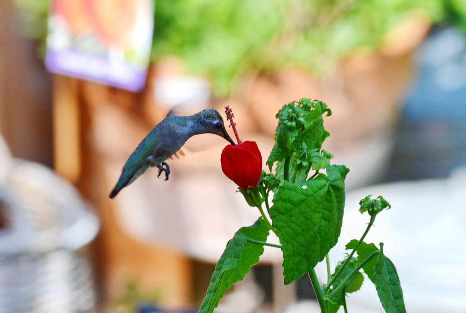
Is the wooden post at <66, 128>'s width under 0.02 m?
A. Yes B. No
B
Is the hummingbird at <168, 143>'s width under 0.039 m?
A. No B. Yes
B
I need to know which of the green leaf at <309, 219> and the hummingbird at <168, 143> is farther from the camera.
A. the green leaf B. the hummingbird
B
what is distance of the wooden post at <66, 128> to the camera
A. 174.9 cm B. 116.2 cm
B
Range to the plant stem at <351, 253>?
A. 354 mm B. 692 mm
A
